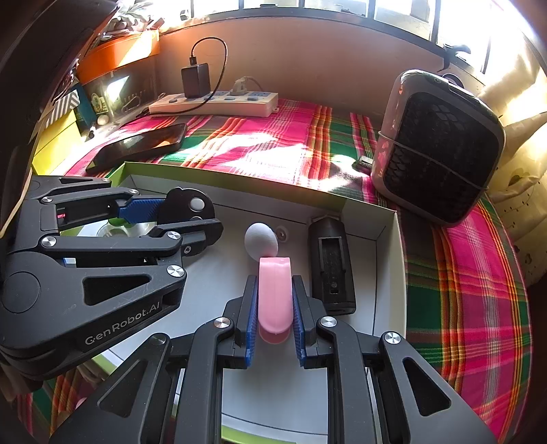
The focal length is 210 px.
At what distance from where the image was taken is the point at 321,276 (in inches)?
4.45

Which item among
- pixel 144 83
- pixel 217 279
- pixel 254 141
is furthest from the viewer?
pixel 144 83

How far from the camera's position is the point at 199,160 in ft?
0.71

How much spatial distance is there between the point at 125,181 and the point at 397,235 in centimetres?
23.5

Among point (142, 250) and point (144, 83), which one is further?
point (144, 83)

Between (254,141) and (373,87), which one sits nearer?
(254,141)

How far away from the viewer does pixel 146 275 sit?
6.6 cm

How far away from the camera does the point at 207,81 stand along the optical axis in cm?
31.0

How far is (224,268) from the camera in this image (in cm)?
13.6

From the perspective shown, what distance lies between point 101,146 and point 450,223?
51.9 cm

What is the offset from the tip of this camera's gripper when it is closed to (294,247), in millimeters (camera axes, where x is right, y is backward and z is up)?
(15, -19, 23)

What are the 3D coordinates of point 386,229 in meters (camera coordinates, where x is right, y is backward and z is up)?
(0.081, -0.135, 0.000)

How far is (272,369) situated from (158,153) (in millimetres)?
260

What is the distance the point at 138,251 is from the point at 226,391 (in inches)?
3.40

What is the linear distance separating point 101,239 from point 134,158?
0.701 feet

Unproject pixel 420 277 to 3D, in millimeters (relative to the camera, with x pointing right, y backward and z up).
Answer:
(118, -135, -38)

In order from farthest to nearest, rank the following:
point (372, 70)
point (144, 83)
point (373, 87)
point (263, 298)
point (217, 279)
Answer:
point (144, 83) → point (373, 87) → point (372, 70) → point (217, 279) → point (263, 298)

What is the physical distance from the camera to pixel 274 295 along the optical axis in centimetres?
10.1

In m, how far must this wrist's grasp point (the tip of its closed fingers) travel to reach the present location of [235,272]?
0.03

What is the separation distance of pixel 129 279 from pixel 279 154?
0.661 ft

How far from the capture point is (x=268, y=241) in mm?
126

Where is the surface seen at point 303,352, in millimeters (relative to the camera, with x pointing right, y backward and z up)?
(12, -67, -45)

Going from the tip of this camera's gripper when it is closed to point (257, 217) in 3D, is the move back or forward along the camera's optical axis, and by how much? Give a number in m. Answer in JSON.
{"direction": "forward", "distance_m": 0.034}

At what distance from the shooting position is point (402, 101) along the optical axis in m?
0.12

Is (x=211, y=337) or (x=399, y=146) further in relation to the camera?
(x=399, y=146)

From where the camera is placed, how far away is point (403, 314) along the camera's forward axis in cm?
8.4

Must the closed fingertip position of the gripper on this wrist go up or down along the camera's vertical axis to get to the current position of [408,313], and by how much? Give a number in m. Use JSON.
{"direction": "down", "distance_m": 0.023}
